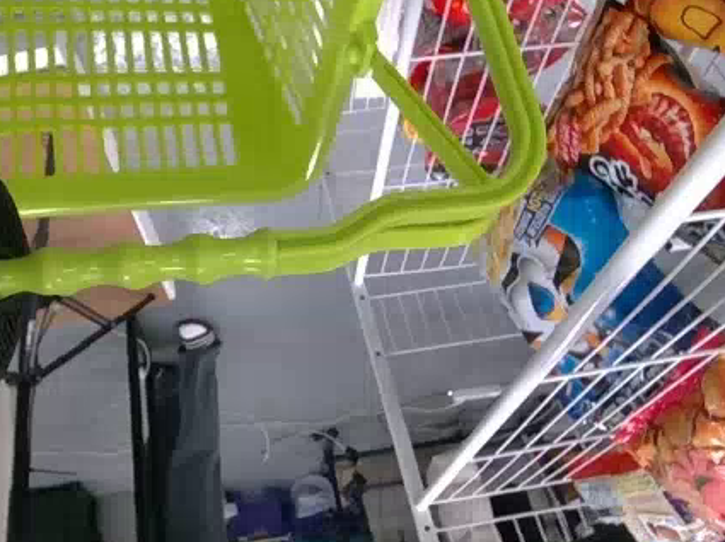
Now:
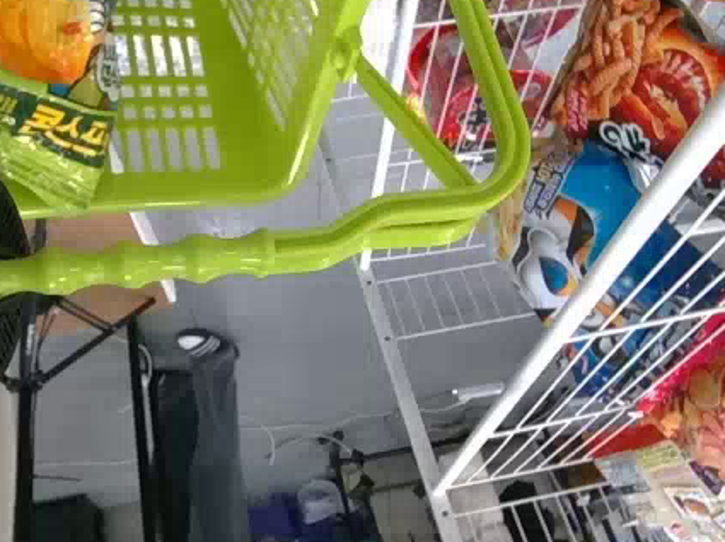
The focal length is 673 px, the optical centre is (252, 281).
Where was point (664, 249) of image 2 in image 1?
[648, 287]
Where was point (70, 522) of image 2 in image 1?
[64, 510]
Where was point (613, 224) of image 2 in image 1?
[600, 255]
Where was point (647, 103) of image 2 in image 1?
[635, 142]
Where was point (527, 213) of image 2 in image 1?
[517, 240]
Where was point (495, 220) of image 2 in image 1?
[486, 244]
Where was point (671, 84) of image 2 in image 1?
[658, 127]
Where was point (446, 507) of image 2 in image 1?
[428, 522]
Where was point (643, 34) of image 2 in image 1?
[633, 77]
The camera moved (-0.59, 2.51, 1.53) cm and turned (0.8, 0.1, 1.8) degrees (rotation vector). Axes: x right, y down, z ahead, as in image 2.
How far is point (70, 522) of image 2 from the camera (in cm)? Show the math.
In image 1: (64, 510)
Lens distortion: small
Without the rotation = (64, 510) rotated by (-0.8, -0.1, -1.8) degrees = (69, 527)
Disparity in y = 527 − 522 = 5 px, too small to triangulate
Estimated depth ≈ 361.6 cm
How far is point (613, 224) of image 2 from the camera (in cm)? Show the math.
In image 1: (600, 255)
Lens distortion: small
Without the rotation = (600, 255) rotated by (-0.8, -0.1, -1.8) degrees = (597, 254)
Disparity in y = 254 − 224 = 30 px
Pixels from centre = 254 − 281 = -27 px
Depth = (focal length × move down − pixels from centre × move ahead) / disparity = (673 × 2.51 − (-27) × 1.53) / 30 = (1689.23 − (-41.31)) / 30 = 1730.54 / 30 = 57.7 cm
